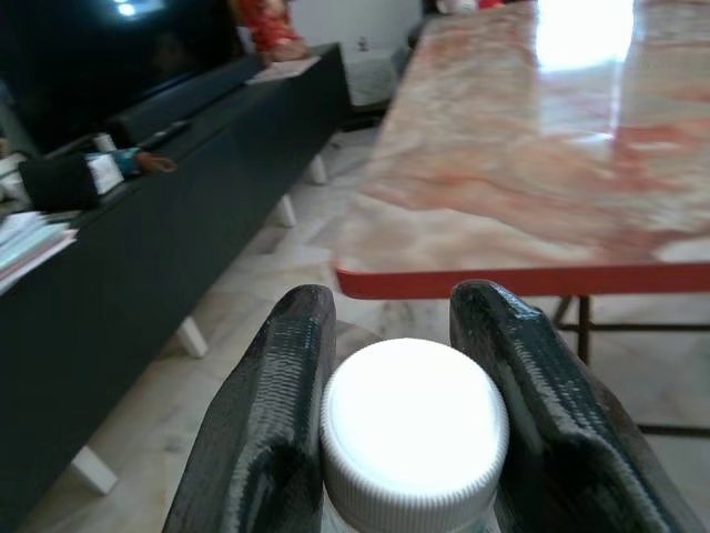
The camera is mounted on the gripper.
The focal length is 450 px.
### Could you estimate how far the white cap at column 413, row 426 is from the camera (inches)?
Approximately 2.5in.

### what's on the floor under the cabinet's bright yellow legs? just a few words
the legs are white, on marble-look flooring

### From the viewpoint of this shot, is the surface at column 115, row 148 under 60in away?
Yes.

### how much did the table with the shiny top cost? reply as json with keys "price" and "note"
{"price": null, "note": "can't tell the price from a photo"}

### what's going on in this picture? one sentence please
a black two-fingered gripper is holding something with a white ridged cap, with a glossy marble-patterned table on the right and a long dark cabinet with a tv on the left.

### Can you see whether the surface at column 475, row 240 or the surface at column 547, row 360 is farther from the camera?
The surface at column 475, row 240.

